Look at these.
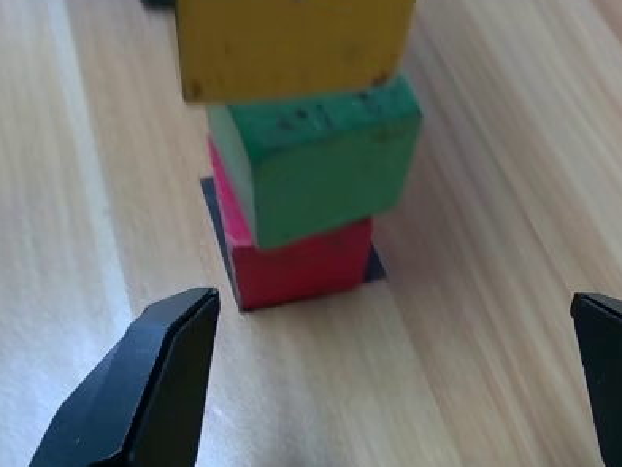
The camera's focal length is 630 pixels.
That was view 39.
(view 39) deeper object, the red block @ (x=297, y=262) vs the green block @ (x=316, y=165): The red block
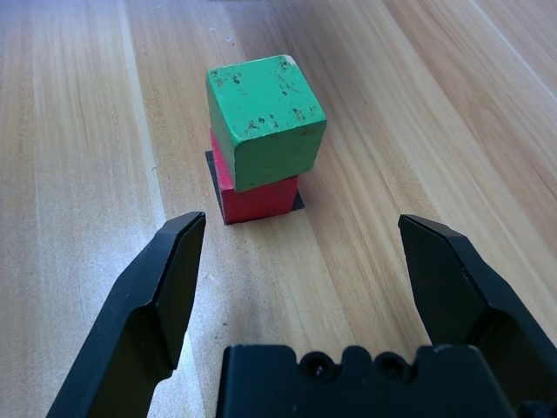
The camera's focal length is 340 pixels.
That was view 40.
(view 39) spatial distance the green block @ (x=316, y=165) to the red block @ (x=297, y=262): 4.4 centimetres
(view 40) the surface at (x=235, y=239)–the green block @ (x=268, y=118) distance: 8.1 centimetres
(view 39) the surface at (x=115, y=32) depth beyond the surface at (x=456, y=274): 5.1 centimetres
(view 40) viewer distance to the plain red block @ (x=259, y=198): 18.1 centimetres
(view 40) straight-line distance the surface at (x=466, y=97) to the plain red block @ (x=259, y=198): 19.2 centimetres
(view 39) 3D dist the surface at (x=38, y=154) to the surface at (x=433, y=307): 14.6 centimetres
